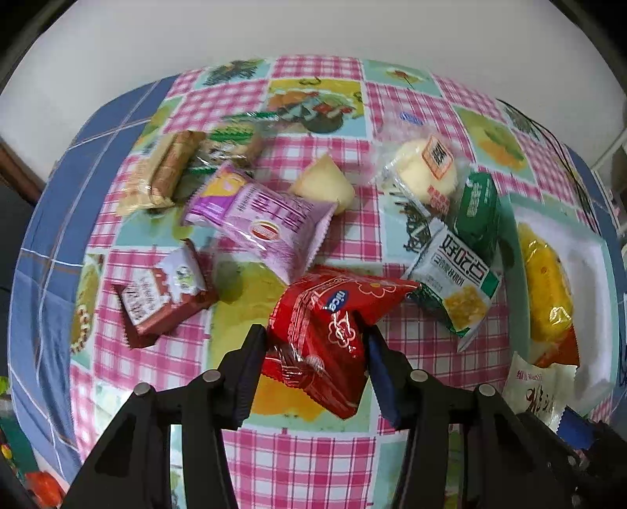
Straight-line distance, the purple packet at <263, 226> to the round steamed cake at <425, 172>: 12 centimeters.
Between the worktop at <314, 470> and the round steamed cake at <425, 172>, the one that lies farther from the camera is the round steamed cake.
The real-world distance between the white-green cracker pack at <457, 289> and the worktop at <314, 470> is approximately 15 centimeters.
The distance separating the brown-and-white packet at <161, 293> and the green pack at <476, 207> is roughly 23 centimeters.
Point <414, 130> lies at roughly 14 centimeters from the camera.
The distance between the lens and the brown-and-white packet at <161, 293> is 14 centimeters.
